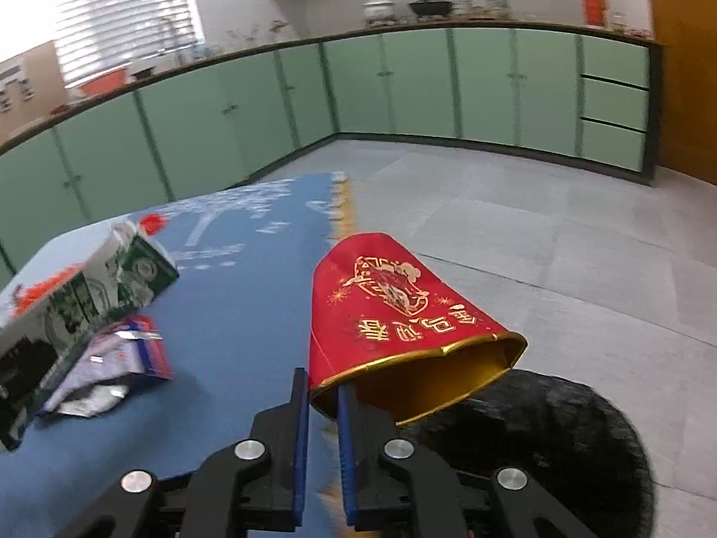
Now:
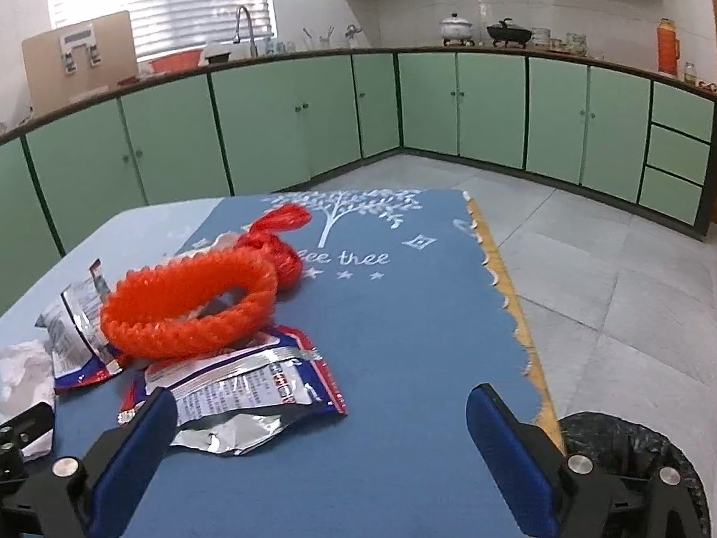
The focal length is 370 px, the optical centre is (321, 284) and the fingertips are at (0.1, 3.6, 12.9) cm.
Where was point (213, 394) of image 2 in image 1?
[81, 372]
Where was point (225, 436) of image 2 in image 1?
[90, 403]
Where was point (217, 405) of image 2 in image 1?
[83, 380]
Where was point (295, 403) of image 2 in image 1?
[133, 372]
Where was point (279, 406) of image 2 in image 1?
[123, 377]
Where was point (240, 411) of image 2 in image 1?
[98, 383]
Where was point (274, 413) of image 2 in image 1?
[122, 383]
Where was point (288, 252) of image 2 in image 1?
[153, 255]
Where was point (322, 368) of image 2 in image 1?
[158, 345]
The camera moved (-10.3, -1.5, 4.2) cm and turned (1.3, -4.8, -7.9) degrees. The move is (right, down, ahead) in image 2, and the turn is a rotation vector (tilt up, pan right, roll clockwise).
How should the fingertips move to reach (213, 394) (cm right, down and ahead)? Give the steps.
Match in image 1: (81, 372)
Lens distortion: too large to triangulate
Depth ≈ 19.0 cm
Right of the camera ≈ -6.0 cm
Down from the camera ≈ 6.0 cm
Offset = (right, down, depth) - fingertips = (-6.0, 6.0, 19.0) - (0.1, 3.6, 12.9) = (-6.1, 2.4, 6.1) cm
Between the fingers? no
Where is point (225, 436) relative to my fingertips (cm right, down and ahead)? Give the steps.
Match in image 1: (90, 403)
Lens distortion: too large to triangulate
Depth ≈ 18.3 cm
Right of the camera ≈ -5.2 cm
Down from the camera ≈ 8.2 cm
Offset = (right, down, depth) - fingertips = (-5.2, 8.2, 18.3) - (0.1, 3.6, 12.9) = (-5.3, 4.6, 5.4) cm
Between the fingers? no
